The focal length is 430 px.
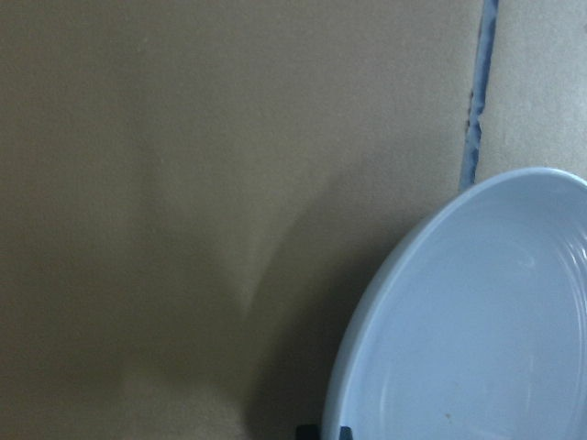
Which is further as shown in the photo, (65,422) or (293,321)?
(293,321)

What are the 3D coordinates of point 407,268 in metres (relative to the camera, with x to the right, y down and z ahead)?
(0.046, 0.018, 0.171)

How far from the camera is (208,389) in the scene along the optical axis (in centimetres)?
14.6

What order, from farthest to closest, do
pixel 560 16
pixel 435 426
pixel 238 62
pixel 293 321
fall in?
1. pixel 560 16
2. pixel 435 426
3. pixel 293 321
4. pixel 238 62

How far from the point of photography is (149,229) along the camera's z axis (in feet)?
0.43

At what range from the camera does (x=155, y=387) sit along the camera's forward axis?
0.14 metres

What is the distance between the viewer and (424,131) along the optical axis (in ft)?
0.58

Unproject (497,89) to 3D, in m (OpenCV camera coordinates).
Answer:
(0.094, -0.061, 0.196)

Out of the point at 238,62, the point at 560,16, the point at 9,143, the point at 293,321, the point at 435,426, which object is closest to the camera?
the point at 9,143

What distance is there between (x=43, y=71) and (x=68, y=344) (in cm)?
7.6

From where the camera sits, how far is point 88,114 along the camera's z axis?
11.9 cm

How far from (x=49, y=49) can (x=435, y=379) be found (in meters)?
0.19

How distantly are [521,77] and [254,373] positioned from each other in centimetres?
18.1

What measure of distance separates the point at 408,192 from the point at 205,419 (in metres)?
0.12

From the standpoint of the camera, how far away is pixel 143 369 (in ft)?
0.44

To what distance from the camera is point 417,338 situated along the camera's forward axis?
0.18 metres

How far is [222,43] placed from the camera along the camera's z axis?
13.4cm

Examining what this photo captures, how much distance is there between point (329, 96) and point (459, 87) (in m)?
0.07

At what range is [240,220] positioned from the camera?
14.4 centimetres

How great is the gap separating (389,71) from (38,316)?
5.74 inches

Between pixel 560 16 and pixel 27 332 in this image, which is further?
pixel 560 16

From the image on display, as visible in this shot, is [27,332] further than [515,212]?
No

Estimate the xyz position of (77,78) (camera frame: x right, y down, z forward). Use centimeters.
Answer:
(-5.9, -3.9, 11.6)
